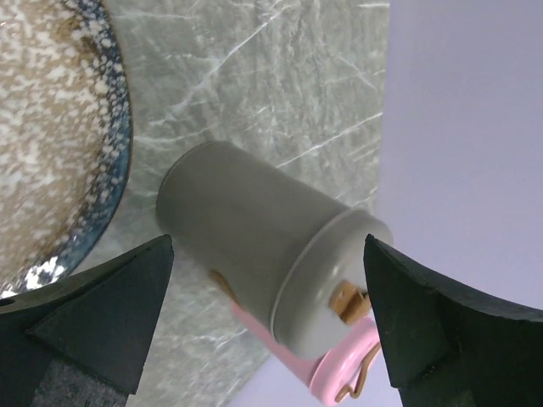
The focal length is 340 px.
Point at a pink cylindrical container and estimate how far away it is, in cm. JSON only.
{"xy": [333, 376], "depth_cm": 33.7}
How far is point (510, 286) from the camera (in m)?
0.551
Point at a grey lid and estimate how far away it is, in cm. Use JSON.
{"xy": [304, 324], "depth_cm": 18.9}
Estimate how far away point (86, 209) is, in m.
0.217
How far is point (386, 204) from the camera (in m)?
0.637
